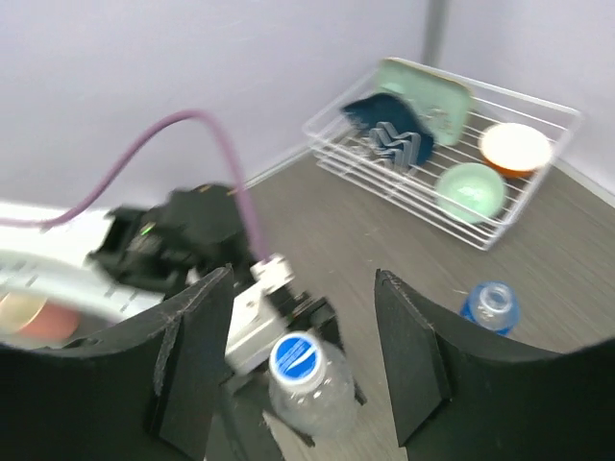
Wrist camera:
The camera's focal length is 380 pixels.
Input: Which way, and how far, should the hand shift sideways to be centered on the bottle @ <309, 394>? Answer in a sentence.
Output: Compared with the fingertips, the bottle @ <309, 394> sits off to the side by 0.3 centimetres right.
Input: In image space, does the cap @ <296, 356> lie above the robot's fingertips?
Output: No.
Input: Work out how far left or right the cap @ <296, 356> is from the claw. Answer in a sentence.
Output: With respect to the gripper tips, the lateral displacement of the cap @ <296, 356> is 0.4 centimetres left.
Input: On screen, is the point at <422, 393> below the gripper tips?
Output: Yes.
